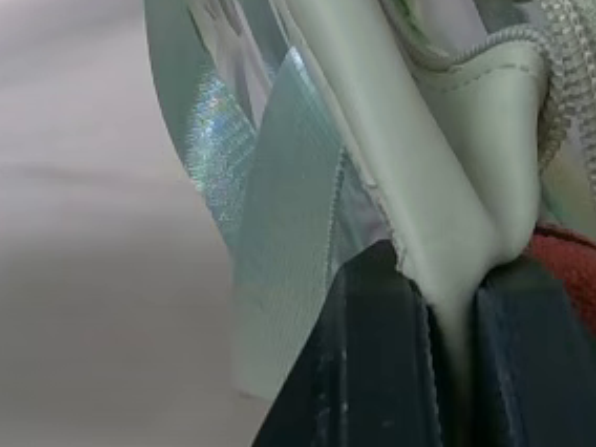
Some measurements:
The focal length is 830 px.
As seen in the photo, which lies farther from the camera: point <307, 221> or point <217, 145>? point <217, 145>
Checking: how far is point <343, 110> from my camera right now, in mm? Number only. 90
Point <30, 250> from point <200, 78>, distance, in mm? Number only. 146
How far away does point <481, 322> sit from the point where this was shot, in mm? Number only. 75
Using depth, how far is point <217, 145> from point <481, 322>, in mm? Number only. 117
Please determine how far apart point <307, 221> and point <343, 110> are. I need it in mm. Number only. 50
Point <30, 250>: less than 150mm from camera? no
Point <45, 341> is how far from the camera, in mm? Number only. 274
